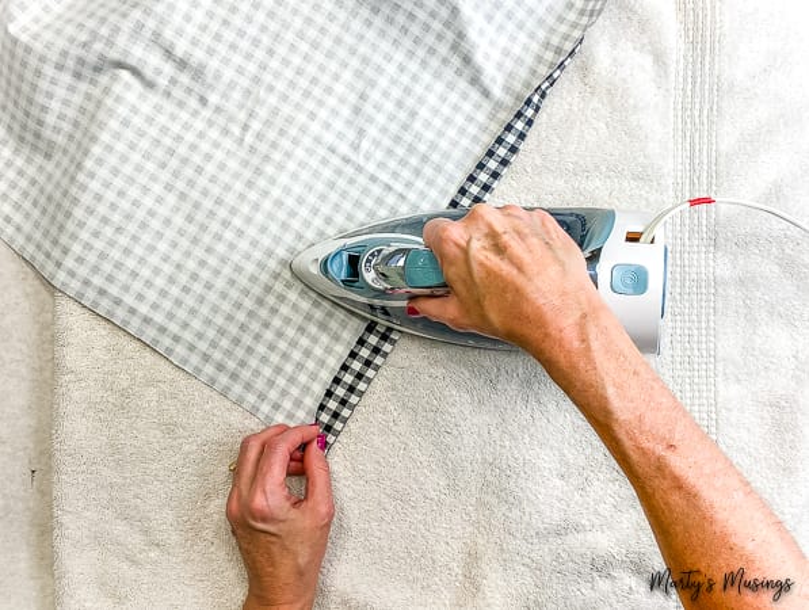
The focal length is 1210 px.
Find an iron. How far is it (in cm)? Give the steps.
Location: (413, 270)
Opposite edges: (294, 273), (666, 270)
Size in pixels = sqrt((666 - 294)^2 + (273 - 270)^2) = 372 px
Actual size ≈ 28.5 cm
Distance from the camera = focal length * actual size / size in pixels = 1210 * 28.5 / 372 = 92.7 cm
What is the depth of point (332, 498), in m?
1.010
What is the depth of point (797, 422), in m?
1.008
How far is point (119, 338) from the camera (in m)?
1.010
